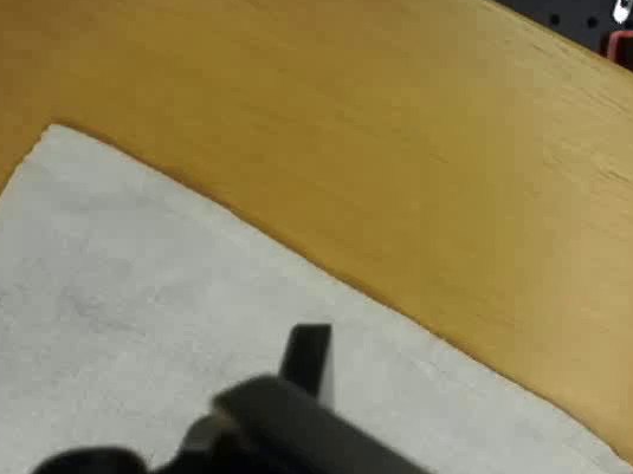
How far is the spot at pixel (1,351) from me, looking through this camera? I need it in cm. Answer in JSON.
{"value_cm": 42.7}

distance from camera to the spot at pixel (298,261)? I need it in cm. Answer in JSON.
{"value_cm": 42.7}

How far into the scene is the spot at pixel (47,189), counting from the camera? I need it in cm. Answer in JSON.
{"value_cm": 42.1}

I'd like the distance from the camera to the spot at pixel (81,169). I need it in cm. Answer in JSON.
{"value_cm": 42.1}

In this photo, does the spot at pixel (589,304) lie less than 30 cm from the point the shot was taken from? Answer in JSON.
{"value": false}

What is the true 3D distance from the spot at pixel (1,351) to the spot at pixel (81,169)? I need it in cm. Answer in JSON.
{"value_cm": 9.4}

